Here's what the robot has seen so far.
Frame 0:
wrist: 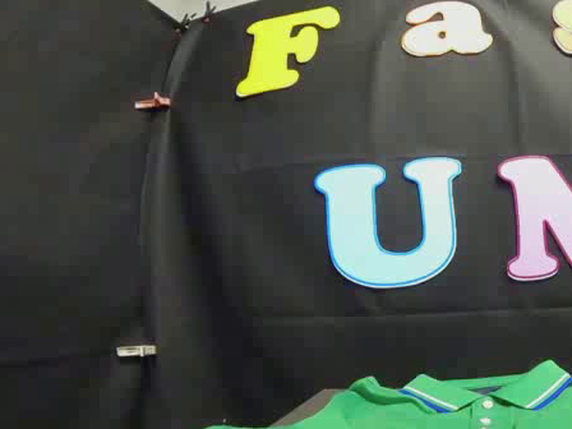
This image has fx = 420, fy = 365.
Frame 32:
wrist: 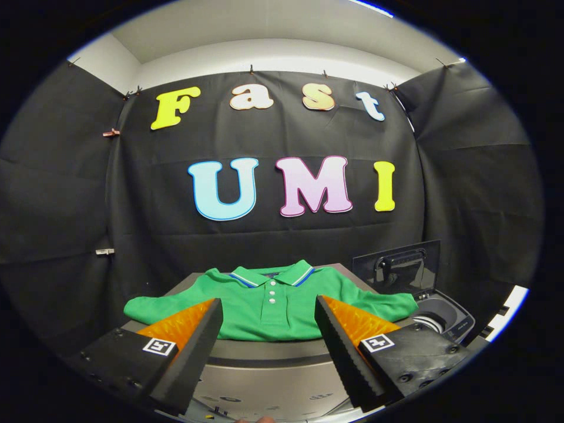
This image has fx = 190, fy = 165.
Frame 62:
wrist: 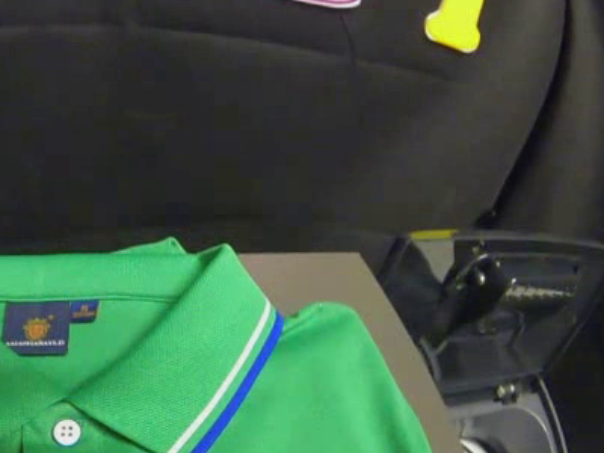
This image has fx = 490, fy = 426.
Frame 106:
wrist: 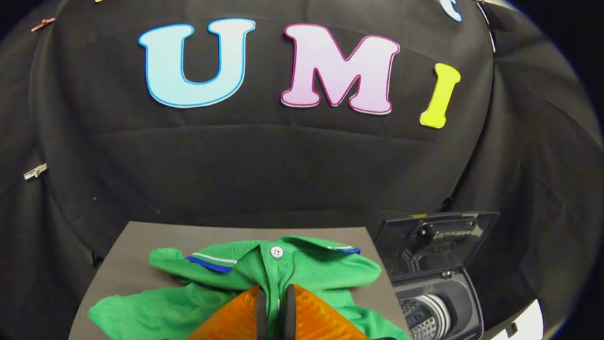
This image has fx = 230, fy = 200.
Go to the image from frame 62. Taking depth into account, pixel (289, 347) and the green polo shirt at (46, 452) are ten centimetres apart.
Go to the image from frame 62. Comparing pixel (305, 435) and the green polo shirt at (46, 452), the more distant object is pixel (305, 435).
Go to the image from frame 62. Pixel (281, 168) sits seventy-seven centimetres from the camera.
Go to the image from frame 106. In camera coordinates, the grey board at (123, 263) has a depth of twenty-one centimetres.
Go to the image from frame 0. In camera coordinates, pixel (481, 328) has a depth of seventy-six centimetres.
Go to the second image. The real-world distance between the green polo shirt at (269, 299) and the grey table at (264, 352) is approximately ten centimetres.
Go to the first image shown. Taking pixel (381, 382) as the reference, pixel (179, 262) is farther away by twenty-four centimetres.
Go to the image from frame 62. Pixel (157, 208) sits seventy-one centimetres from the camera.
